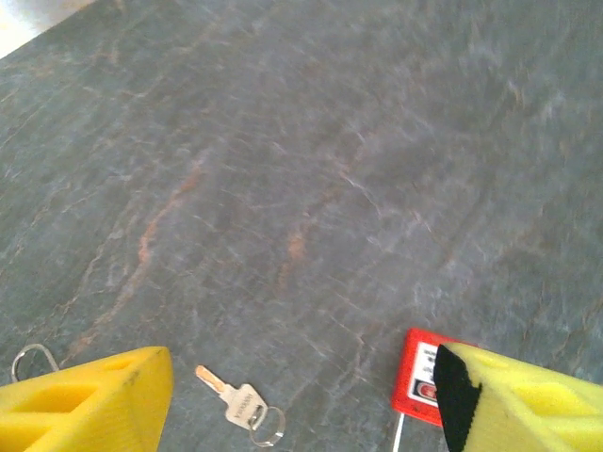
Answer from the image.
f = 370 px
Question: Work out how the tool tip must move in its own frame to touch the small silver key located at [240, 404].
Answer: left by 1.4 in, down by 4.9 in, forward by 3.4 in

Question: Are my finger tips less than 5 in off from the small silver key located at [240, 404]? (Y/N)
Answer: N

